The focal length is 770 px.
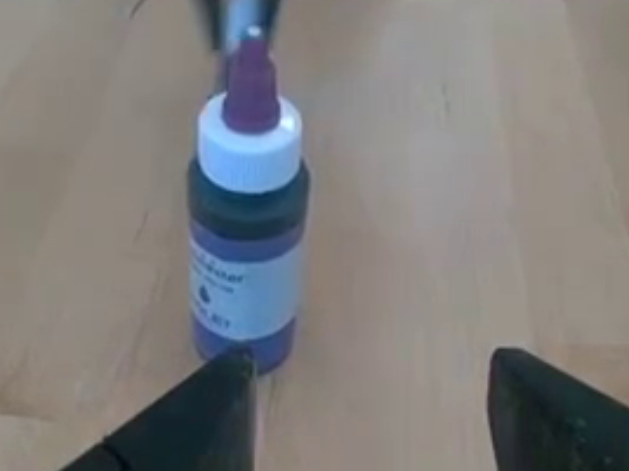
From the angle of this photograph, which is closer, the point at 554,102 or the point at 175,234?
the point at 175,234

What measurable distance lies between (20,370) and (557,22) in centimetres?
33.2

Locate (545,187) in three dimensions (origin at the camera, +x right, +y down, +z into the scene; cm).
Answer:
(9.8, -2.0, 32.8)

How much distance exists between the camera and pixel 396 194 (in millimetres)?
319

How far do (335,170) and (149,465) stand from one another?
260 millimetres

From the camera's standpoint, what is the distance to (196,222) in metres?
0.211

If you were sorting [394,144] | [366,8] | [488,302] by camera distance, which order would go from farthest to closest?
[366,8] > [394,144] > [488,302]

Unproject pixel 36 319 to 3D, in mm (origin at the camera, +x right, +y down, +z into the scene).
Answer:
(-96, 29, 260)

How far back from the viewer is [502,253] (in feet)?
0.980

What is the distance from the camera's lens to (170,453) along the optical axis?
0.074 metres

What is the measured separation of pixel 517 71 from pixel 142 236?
8.27 inches

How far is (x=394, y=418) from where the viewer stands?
244mm

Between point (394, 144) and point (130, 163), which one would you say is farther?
point (394, 144)

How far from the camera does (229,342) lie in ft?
0.784

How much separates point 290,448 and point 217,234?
0.073m

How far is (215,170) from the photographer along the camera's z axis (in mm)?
198

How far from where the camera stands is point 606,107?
37.2cm

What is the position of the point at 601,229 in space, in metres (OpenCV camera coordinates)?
(0.116, -0.002, 0.312)

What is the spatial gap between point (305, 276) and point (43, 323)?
93 millimetres

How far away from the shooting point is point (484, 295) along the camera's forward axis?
11.15 inches

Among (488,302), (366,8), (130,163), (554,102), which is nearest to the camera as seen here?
(488,302)

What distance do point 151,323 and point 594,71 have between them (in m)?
0.263

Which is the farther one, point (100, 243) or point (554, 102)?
point (554, 102)
